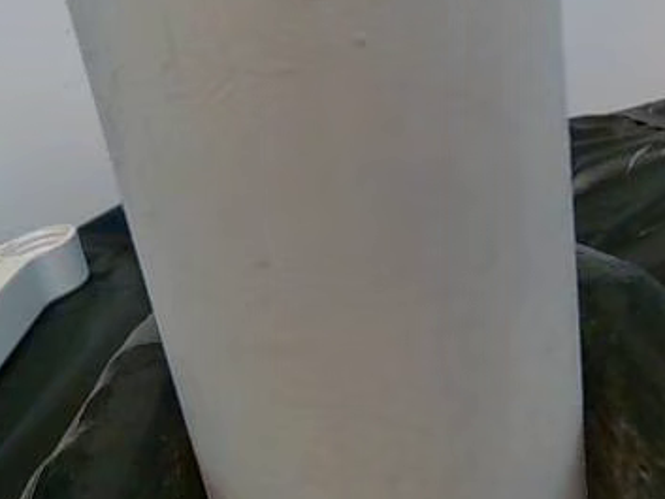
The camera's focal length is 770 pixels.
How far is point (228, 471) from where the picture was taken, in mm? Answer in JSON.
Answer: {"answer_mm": 65}
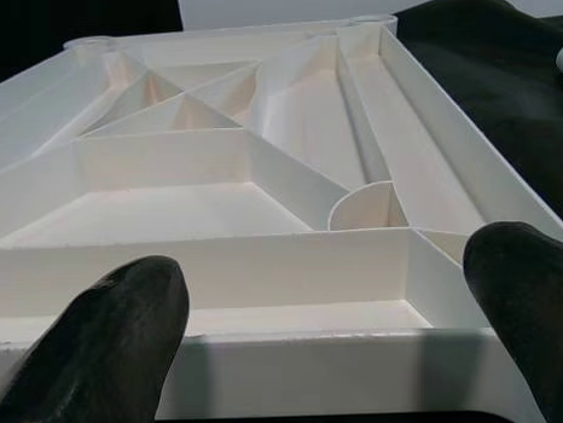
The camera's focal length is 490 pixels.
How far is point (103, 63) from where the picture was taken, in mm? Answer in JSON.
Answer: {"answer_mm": 500}
